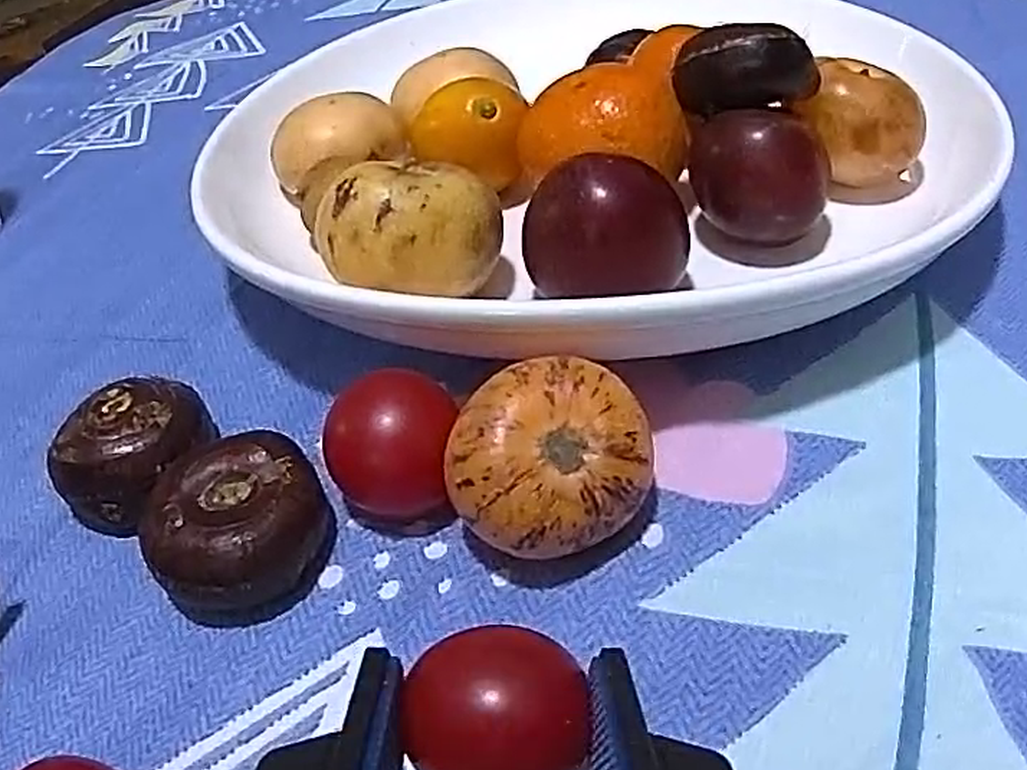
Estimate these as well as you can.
Question: Which direction should the tomato near [495, 701] be pushed, away from the camera or toward the camera, so it ends up the same distance from the lens as the tan-orange fruit near [551, 448]?
Answer: away from the camera

Question: If the camera were focused on the tan-orange fruit near [551, 448], would switching to the tomato near [495, 701] mean focusing farther away?
Answer: no

Question: If a loop walks image rows from top to bottom, which of the tomato near [495, 701] or the tan-orange fruit near [551, 448] does it hit first?
Answer: the tan-orange fruit

Question: Which of the tan-orange fruit near [551, 448] or the tomato near [495, 701] leaves more empty space between itself and the bottom of the image?
Answer: the tan-orange fruit

